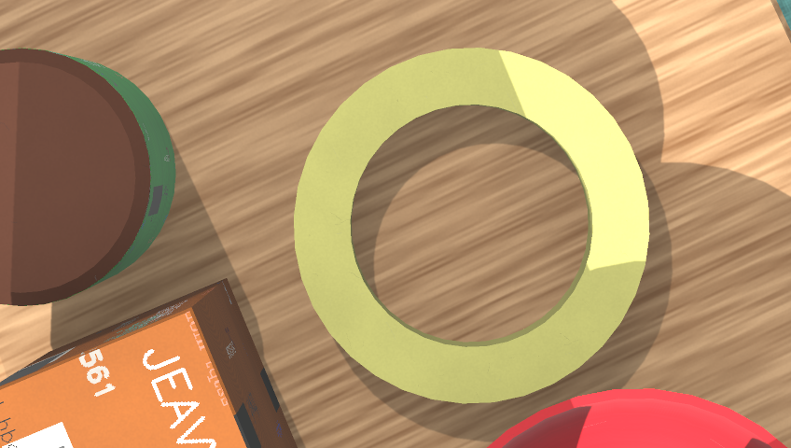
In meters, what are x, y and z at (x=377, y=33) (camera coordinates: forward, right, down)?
(1.013, -0.006, -0.061)

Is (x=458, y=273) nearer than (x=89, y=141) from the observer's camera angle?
No

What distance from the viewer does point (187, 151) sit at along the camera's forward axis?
3.327 feet

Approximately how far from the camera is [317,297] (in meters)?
0.991

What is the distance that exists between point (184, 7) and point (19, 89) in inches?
4.73

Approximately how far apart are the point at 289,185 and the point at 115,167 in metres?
0.119

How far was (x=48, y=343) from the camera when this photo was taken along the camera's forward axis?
1016mm

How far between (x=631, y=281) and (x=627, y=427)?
4.6 centimetres

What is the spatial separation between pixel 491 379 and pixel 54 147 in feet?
0.558

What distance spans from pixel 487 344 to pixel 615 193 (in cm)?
6.2

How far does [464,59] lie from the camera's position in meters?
0.989

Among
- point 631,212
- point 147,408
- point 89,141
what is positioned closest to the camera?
point 147,408

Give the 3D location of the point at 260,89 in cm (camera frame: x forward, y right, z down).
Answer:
(101.3, -4.3, -4.3)

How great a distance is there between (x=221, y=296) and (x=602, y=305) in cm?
12.2

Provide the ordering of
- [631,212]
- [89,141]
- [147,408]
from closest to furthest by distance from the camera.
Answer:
1. [147,408]
2. [89,141]
3. [631,212]

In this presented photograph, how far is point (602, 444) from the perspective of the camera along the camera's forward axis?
1.000m

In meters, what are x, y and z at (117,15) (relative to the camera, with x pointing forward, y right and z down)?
(1.013, -0.089, -0.067)

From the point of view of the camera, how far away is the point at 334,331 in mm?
991

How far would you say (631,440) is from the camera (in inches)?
39.32

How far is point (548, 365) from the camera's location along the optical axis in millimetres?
992

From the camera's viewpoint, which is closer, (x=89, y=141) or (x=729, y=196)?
(x=89, y=141)

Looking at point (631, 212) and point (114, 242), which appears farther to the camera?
point (631, 212)

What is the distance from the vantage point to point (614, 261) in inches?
39.01
